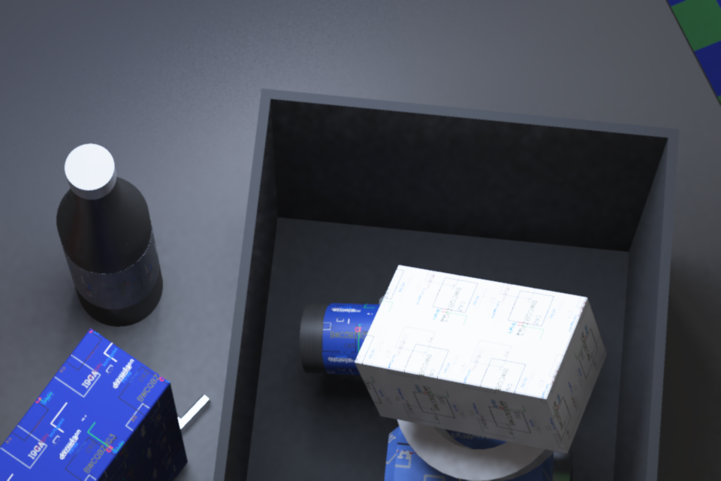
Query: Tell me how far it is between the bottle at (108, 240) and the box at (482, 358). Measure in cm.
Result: about 26 cm
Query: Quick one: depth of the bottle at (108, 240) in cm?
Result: about 158 cm
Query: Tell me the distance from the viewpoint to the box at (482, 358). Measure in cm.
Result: about 149 cm
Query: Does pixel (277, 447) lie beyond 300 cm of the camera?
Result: no
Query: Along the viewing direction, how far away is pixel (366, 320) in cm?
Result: about 163 cm
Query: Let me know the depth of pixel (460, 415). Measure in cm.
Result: about 152 cm
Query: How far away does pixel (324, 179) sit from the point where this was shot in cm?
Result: about 167 cm
